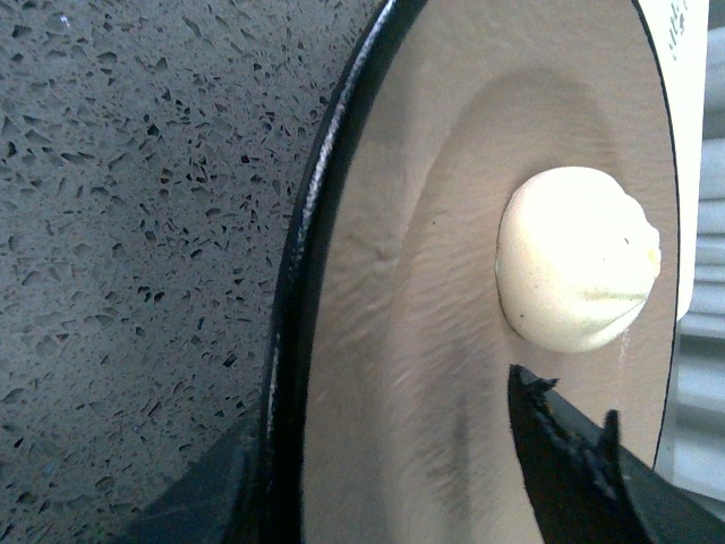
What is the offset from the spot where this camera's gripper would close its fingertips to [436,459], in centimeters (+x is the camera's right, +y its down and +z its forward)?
(1.1, 2.5, 1.6)

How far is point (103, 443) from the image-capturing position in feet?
0.275

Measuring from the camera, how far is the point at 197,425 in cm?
9.7

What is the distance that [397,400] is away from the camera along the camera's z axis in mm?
103

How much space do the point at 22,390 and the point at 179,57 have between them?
6.8cm

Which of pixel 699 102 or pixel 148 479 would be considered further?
pixel 699 102

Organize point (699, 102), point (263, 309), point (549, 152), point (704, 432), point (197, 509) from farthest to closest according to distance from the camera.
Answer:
point (704, 432), point (699, 102), point (549, 152), point (263, 309), point (197, 509)

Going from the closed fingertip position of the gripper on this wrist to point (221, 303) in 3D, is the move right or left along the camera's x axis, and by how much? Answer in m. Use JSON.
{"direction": "left", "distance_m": 0.039}

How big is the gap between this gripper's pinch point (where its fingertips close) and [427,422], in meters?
0.021

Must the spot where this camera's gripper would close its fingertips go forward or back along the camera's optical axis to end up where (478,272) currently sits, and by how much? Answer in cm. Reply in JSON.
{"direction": "forward", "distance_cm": 2.8}

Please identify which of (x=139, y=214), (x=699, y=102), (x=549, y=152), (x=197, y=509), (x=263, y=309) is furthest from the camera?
(x=699, y=102)

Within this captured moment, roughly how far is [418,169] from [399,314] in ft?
0.111

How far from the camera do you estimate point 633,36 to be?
0.143 metres

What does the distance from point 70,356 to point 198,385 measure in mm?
26

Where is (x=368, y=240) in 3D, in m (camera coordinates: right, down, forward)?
(0.001, -0.006, 0.073)

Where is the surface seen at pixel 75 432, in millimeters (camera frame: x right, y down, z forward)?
(-52, 28, 80)

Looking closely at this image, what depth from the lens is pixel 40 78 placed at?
74 mm

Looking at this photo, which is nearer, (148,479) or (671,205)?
(148,479)

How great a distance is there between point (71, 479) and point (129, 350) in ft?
0.080

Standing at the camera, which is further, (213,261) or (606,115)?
(606,115)

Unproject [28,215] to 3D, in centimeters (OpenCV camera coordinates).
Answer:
(-5.5, -1.0, 7.4)

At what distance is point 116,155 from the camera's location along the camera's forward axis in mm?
83

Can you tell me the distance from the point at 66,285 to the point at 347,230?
0.170ft

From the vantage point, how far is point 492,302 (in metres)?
0.135

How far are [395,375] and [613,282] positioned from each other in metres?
0.065

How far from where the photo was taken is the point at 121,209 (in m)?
0.084

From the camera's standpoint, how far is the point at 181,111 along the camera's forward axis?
92 millimetres
